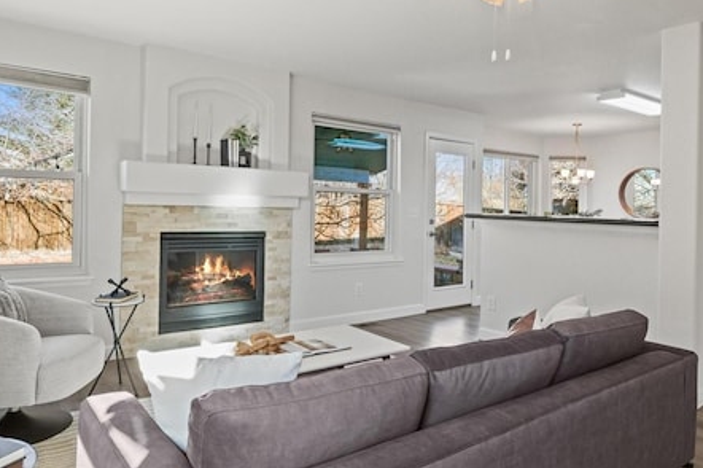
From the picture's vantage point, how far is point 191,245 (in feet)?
14.5

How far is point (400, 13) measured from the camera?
3267 mm

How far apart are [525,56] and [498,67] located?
1.17ft

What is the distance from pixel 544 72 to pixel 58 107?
3959mm

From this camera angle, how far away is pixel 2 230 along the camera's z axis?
374 centimetres

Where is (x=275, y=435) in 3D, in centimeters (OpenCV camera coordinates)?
(-17, 44, 121)

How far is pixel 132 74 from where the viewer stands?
13.4ft

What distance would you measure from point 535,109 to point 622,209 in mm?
2748

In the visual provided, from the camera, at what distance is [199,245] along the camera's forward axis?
175 inches

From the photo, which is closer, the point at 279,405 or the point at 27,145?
the point at 279,405

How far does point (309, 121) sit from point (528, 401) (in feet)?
12.8

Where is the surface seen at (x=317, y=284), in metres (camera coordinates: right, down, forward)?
(-0.33, 0.48, 5.23)

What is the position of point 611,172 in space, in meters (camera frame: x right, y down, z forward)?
(3.90, -0.93, 8.01)

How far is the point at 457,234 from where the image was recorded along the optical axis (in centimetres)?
670

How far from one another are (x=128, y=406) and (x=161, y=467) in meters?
0.43

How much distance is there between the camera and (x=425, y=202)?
20.2 ft

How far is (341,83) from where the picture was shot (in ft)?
17.1

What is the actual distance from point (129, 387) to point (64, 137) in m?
1.87

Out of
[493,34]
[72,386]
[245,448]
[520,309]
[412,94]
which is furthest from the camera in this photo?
[412,94]

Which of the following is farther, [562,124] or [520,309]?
[562,124]

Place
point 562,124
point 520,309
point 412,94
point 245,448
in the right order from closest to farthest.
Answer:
1. point 245,448
2. point 520,309
3. point 412,94
4. point 562,124

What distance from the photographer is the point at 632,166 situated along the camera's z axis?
7.75m

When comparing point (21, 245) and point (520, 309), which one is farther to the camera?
point (520, 309)
